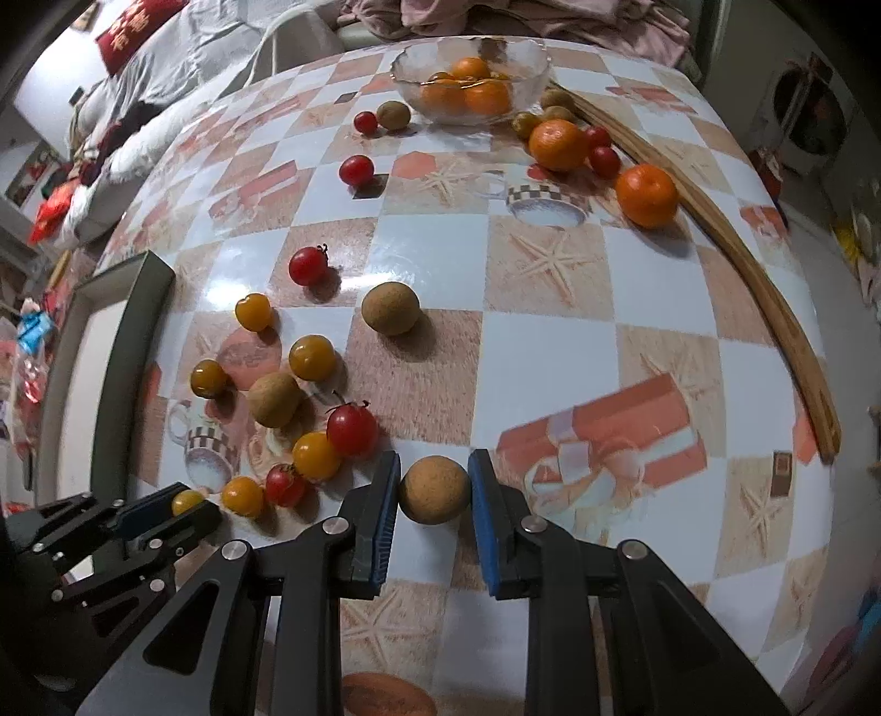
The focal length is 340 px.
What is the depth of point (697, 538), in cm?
10.9
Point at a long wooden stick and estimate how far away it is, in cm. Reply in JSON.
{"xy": [702, 210], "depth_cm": 14.3}
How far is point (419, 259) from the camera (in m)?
0.174
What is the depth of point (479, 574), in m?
0.126
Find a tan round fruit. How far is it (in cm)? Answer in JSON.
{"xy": [435, 486], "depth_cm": 10.3}
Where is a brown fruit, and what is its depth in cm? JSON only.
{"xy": [273, 396], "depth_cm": 14.2}
